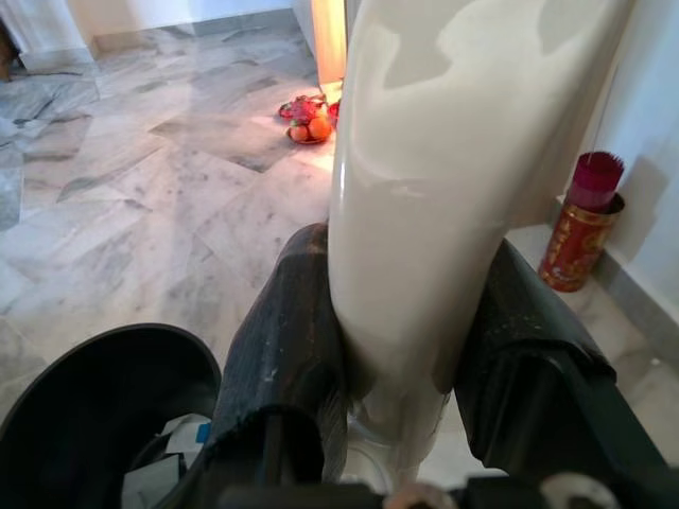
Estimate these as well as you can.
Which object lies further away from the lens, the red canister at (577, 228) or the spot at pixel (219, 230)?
The spot at pixel (219, 230)
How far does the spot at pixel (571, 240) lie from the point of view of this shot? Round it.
~89 cm
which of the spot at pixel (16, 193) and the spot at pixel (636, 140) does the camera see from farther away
The spot at pixel (16, 193)
